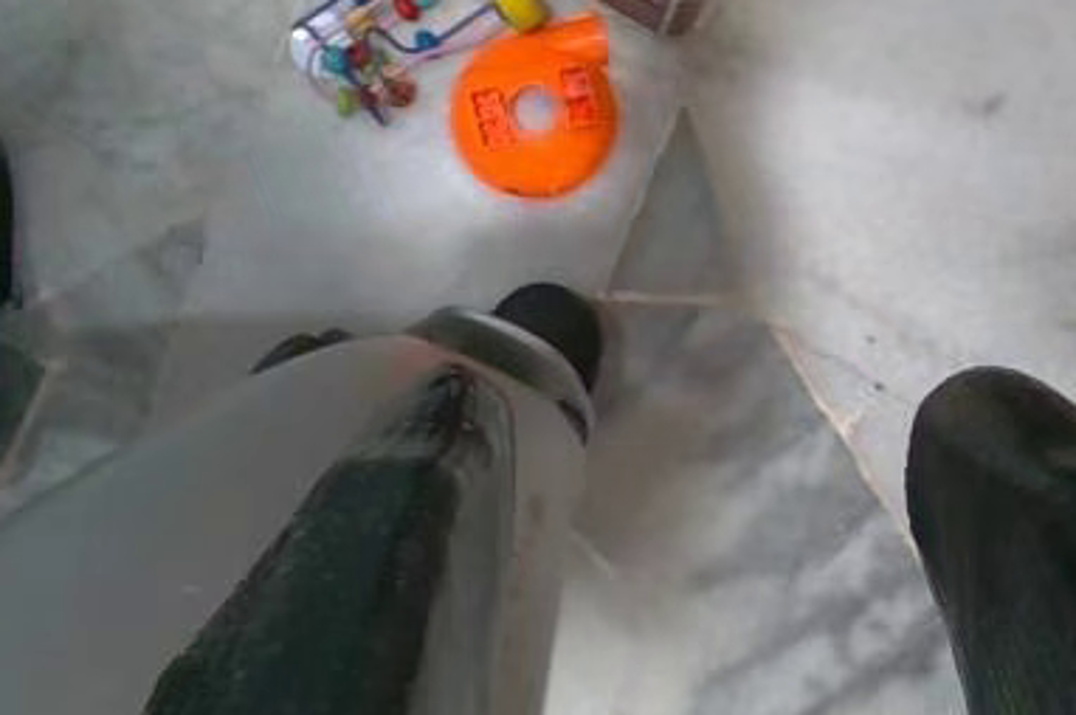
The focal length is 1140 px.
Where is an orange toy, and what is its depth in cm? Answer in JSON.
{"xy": [536, 116], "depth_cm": 61.1}
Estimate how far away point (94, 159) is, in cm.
62.8
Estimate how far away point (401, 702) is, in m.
0.062
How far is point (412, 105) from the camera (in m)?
0.628
